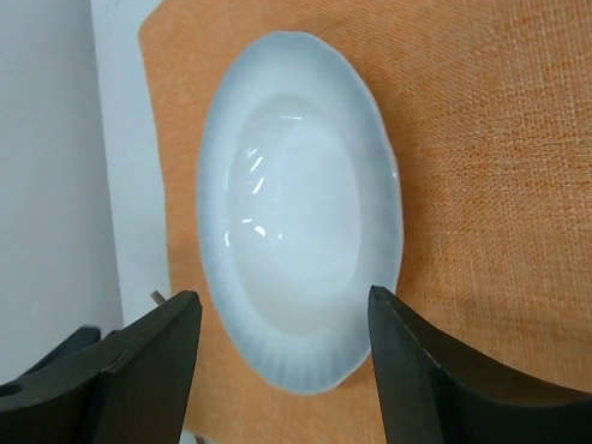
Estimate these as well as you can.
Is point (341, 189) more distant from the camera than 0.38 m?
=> No
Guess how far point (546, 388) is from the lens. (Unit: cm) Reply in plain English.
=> Point (546, 388) is at a depth of 7.0 cm.
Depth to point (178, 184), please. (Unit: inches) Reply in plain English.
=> Measured from the camera, point (178, 184) is 16.1 in away.
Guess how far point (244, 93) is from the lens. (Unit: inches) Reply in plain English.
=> Looking through the camera, point (244, 93) is about 10.5 in away.
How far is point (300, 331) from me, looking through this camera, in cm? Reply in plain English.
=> The distance from the camera to point (300, 331) is 24.6 cm.
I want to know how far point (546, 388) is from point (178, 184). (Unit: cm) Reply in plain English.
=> Taking depth into account, point (546, 388) and point (178, 184) are 37.2 cm apart.
